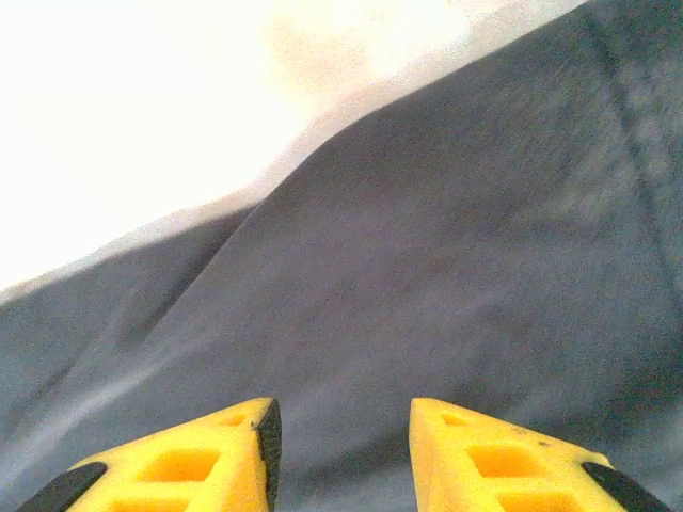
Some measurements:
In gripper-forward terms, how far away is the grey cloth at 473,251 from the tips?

About 5.2 centimeters.

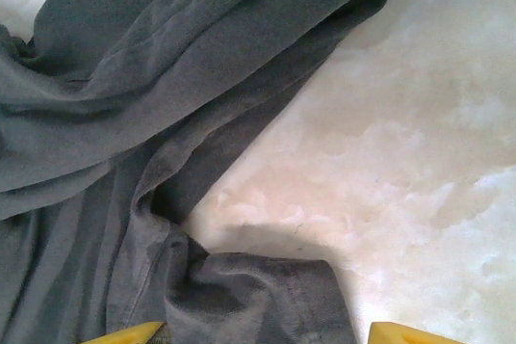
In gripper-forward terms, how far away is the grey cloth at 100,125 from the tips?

About 12.3 centimeters.

